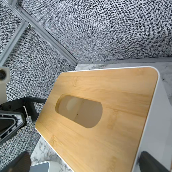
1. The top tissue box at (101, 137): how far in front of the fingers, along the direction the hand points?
Around 0.027 m to go.
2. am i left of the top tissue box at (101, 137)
yes
